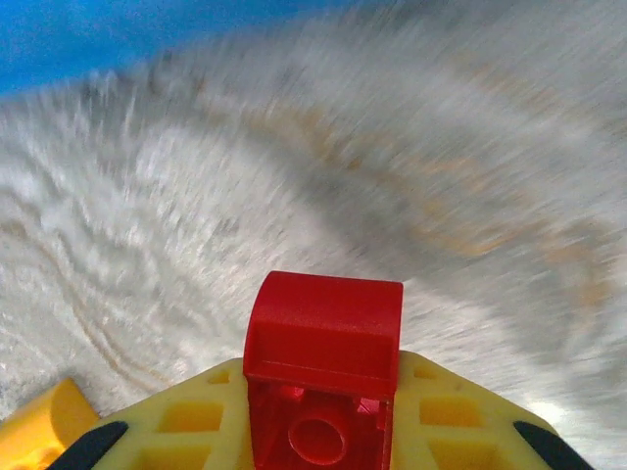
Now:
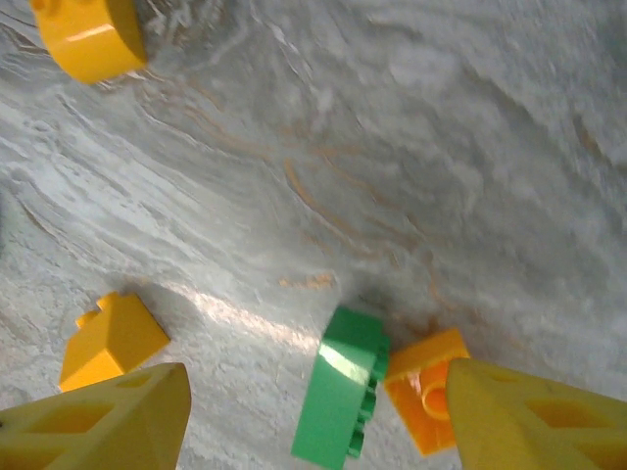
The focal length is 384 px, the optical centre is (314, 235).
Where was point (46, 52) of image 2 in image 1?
out of view
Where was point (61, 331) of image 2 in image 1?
out of view
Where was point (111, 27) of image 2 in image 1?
out of view
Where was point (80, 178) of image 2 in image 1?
out of view
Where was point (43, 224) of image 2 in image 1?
out of view
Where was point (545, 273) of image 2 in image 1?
out of view
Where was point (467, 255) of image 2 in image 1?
out of view
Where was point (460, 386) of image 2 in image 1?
on the gripper
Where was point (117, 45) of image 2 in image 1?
out of view
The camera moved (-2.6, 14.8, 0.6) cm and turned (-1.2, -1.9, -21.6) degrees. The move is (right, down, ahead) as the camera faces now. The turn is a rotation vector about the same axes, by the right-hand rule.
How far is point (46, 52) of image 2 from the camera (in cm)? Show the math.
Match in image 1: out of view, so can't triangulate
Depth by eye ≈ 16.9 cm
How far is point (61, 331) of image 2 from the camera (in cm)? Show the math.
Match in image 1: out of view, so can't triangulate
Depth by eye ≈ 18.9 cm
